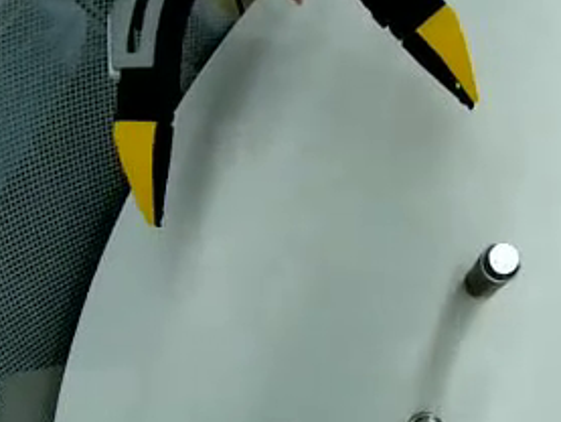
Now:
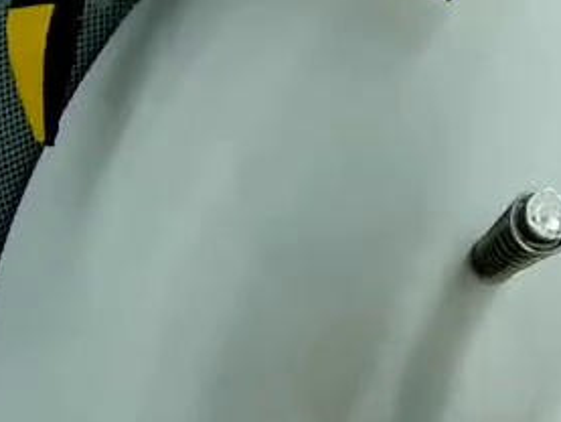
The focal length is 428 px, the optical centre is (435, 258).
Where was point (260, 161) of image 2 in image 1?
[314, 214]
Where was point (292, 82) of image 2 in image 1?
[334, 154]
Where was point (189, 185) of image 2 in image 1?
[261, 231]
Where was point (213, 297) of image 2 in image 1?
[283, 312]
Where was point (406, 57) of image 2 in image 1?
[418, 134]
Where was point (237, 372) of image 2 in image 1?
[301, 364]
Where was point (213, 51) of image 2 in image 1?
[270, 125]
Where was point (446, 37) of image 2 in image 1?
[448, 116]
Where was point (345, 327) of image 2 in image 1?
[378, 332]
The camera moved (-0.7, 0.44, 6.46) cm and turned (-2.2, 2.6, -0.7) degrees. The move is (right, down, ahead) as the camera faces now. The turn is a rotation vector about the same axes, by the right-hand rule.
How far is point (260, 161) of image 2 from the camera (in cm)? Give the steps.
Same point in image 1: (314, 214)
Lens distortion: too large to triangulate
Depth ≈ 14.8 cm
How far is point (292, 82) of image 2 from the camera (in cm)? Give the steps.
Same point in image 1: (334, 154)
Lens distortion: too large to triangulate
Depth ≈ 15.4 cm
